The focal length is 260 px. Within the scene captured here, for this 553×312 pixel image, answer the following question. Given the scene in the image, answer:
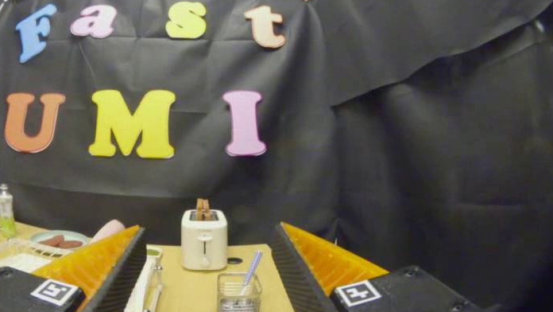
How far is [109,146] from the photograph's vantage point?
0.832 metres

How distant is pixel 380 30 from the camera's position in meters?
0.783

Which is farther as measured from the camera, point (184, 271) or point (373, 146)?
point (373, 146)

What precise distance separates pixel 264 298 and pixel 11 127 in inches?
46.87

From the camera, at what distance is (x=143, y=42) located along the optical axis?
903 millimetres

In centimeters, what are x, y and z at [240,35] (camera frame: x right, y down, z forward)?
(-14.7, -65.2, 108.5)

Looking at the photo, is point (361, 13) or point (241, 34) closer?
point (361, 13)

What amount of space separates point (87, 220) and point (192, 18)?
1.144 m

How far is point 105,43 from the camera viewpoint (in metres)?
0.826

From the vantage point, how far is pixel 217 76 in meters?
1.036

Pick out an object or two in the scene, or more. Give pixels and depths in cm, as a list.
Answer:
- spoon (250, 273): 41.8 cm
- small bottle (5, 210): 43.7 cm
- shallow dish (59, 240): 55.2 cm

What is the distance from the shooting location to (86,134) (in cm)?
79.2

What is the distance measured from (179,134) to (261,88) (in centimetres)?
42.3

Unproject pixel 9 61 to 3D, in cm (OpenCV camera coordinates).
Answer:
(-121.0, -47.9, 60.4)

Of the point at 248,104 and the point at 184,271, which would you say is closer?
the point at 184,271

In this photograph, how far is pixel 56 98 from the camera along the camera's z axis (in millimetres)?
734

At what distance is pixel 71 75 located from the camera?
2.502 ft

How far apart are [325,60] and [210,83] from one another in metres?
0.592
